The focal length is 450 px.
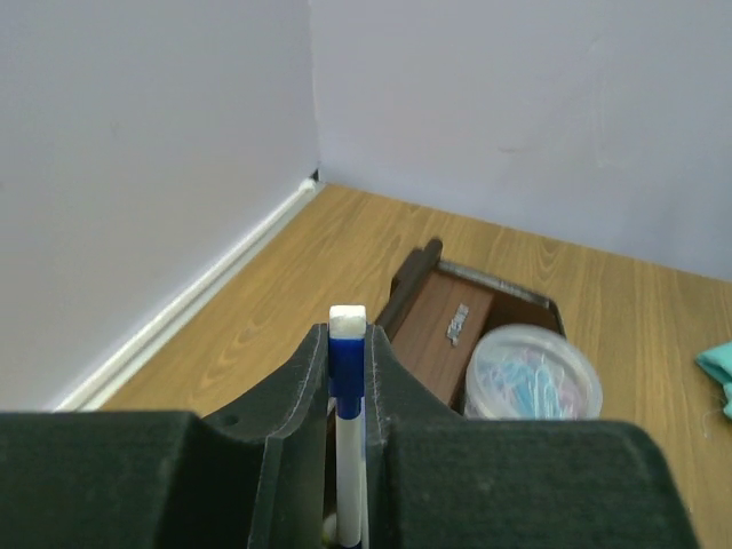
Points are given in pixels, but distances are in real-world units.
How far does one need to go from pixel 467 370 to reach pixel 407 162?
1.383 ft

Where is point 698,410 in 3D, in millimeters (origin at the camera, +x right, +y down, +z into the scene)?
(261, 103, 351)

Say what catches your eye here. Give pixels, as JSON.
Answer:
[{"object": "blue band", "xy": [348, 384]}]

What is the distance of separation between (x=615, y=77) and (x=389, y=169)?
28.1 cm

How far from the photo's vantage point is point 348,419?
0.144m

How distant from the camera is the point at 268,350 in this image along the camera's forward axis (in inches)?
15.51

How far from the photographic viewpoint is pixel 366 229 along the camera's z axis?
53.0cm

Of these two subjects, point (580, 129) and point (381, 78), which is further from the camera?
point (381, 78)

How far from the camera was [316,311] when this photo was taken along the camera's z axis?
43.0 cm

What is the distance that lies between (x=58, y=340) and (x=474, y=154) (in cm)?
46.9

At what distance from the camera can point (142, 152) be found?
0.363 meters

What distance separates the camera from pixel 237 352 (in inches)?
15.42

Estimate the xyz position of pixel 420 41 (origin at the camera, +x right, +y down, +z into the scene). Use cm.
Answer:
(5.7, -26.5, 49.5)

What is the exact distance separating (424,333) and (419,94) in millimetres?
386

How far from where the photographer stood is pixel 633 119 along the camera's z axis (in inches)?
18.23

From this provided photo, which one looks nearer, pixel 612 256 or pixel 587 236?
pixel 612 256

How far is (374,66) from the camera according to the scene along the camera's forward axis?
0.531 m
